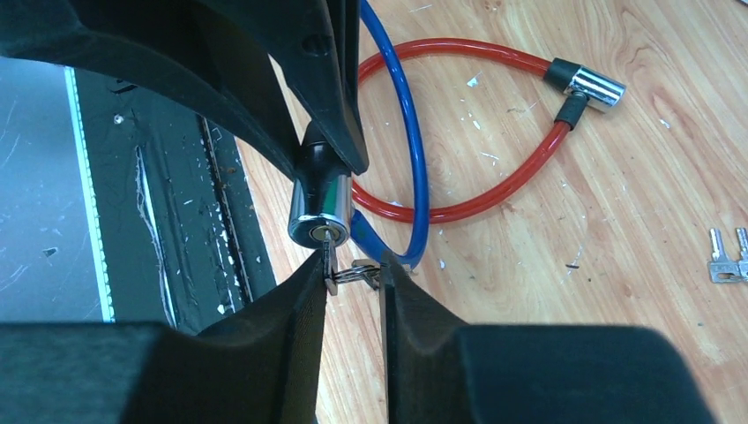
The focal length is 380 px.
Is it a move to the right to line the TCP up with the key @ column 723, row 267? Yes.
In this picture, how far from the camera is the key @ column 723, row 267? In cm, please. Just the number. 28.0
